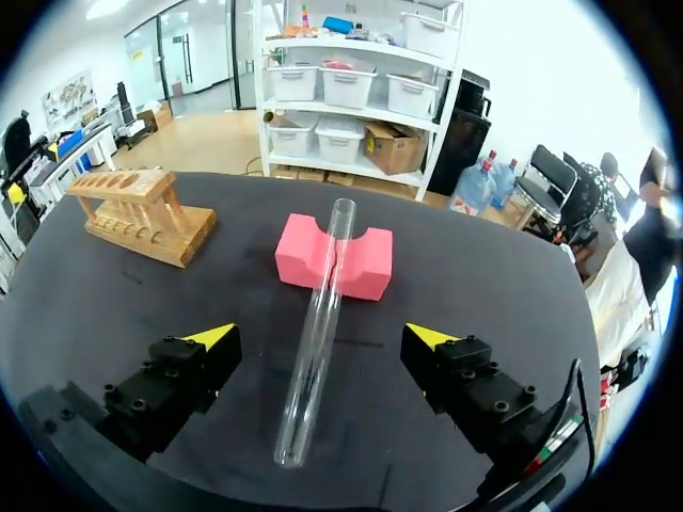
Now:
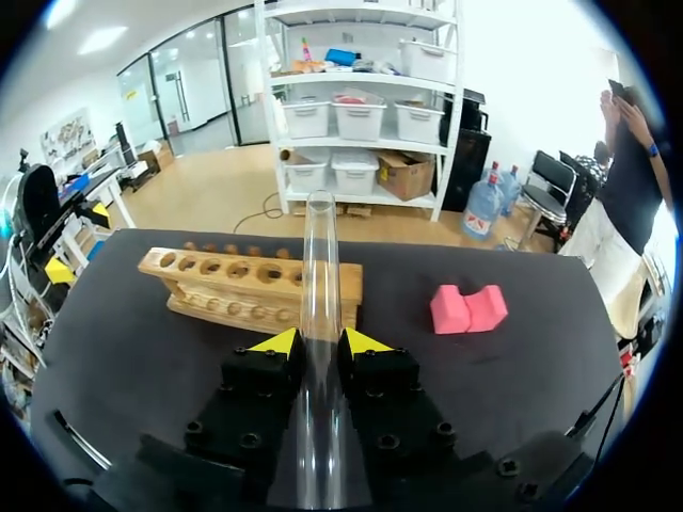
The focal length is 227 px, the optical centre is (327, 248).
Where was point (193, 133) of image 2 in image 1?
[196, 96]
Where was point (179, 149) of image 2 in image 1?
[179, 110]
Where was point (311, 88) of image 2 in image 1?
[303, 53]
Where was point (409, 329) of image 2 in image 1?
[250, 266]
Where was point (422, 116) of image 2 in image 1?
[414, 89]
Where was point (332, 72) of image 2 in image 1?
[324, 37]
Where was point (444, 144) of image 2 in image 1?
[437, 121]
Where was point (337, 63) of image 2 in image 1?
[333, 30]
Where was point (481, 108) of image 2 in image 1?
[485, 94]
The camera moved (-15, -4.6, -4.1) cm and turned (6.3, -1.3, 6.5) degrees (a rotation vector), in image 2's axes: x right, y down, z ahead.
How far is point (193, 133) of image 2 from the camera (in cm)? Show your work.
In image 1: (196, 96)
Lens distortion: too large to triangulate
Depth ≈ 362.1 cm
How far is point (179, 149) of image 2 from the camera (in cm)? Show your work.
In image 1: (179, 110)
Lens distortion: too large to triangulate
Depth ≈ 332.5 cm
